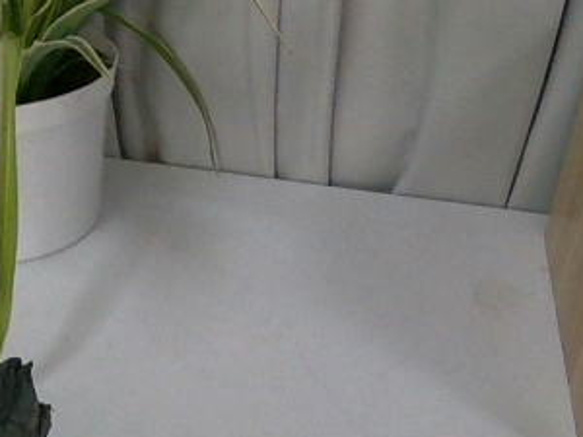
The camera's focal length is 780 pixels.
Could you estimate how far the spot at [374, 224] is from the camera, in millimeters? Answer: 644 mm, roughly.
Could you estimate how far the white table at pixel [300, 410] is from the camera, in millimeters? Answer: 465 mm, roughly.
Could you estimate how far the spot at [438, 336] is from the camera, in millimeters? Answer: 530 mm, roughly.
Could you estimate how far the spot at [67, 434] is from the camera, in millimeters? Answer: 438 mm, roughly.
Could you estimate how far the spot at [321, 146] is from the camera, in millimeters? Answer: 672 mm, roughly.
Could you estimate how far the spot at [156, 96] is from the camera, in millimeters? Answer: 674 mm, roughly.
